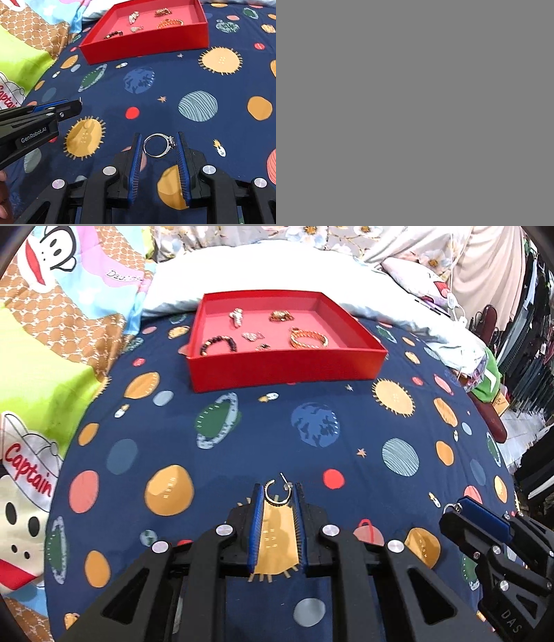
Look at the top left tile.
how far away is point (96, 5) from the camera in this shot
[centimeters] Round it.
Approximately 51 cm
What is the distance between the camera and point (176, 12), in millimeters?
Approximately 382 mm
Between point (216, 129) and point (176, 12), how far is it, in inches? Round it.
Approximately 14 in
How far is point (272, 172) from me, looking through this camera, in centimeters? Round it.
Approximately 12 cm
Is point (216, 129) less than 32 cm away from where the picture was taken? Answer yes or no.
Yes
